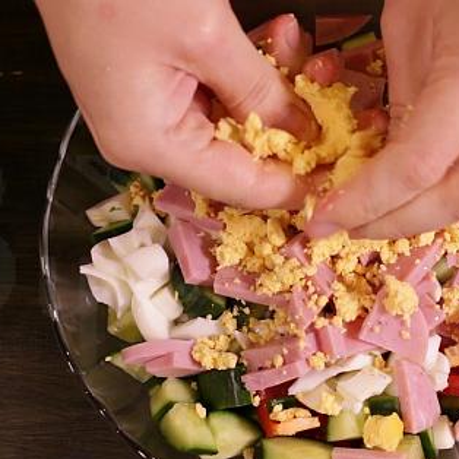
1. Before I go further, how long is the white egg white piece at (329, 373)? Answer in a sentence.
I'd guess 33 mm.
